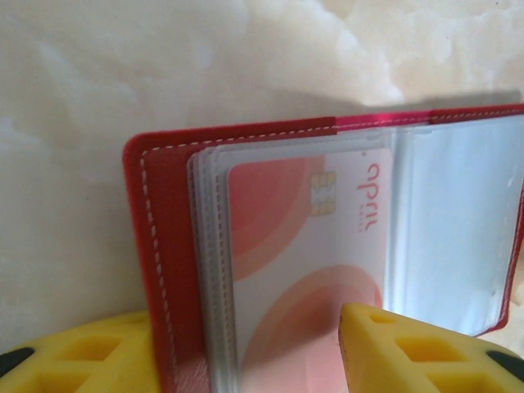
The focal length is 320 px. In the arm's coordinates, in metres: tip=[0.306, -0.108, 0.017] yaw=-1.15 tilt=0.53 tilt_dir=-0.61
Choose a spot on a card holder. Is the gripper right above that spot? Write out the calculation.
Card holder: pixel (157, 157)
Going straight down, the gripper lands at: (259, 316)
Offset right in the picture ~ -0.027 m
Offset up in the picture ~ 0.047 m
Picture right, in the arm's axes = (cos(yaw), sin(yaw)) = (cos(-1.15), sin(-1.15)) = (0.408, -0.913)
Picture up, in the arm's axes = (-sin(yaw), cos(yaw)) = (0.913, 0.408)
Move = offset right * picture right + offset up * picture up = -0.027 * (0.408, -0.913) + 0.047 * (0.913, 0.408) = (0.032, 0.044) m
Goal = tip + move = (0.306, -0.108) + (0.032, 0.044) = (0.338, -0.064) m
Distance to move = sqrt(0.032**2 + 0.044**2) = 0.054 m
Lined up (within 0.02 m)? 0.054 >= 0.02, so no
